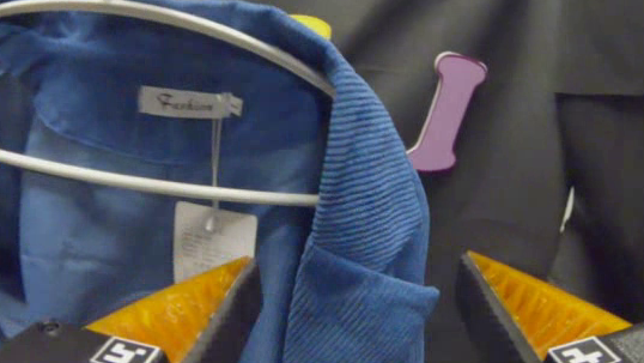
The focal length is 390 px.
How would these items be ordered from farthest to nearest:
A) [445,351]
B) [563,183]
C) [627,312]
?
[445,351], [563,183], [627,312]

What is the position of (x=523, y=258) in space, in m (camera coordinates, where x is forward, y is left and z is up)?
(0.783, -0.454, -0.221)

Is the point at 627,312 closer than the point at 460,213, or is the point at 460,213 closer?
the point at 627,312

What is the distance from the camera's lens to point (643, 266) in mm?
496

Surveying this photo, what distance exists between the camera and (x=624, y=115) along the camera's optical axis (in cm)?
55.3

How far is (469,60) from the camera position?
0.713 m

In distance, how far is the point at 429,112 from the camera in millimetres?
741

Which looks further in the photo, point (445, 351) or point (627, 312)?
point (445, 351)

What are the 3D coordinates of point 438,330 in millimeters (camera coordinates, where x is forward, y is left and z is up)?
(877, -279, -442)

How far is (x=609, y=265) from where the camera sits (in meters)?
0.591

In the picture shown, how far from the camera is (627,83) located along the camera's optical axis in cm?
53.2

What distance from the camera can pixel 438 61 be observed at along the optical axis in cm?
70.7

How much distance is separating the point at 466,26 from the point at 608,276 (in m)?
0.679

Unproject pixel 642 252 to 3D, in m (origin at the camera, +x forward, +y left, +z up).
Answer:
(0.502, -0.563, -0.184)

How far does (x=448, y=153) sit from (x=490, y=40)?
11.99 inches

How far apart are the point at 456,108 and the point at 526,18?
330mm

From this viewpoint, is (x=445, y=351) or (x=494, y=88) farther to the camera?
(x=445, y=351)

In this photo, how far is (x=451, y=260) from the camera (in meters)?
0.824

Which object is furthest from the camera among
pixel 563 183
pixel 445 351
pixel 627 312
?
pixel 445 351

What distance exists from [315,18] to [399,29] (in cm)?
17.6

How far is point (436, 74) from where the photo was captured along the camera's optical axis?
72.3 centimetres

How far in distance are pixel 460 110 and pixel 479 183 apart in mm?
188

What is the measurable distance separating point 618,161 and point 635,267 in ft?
0.789
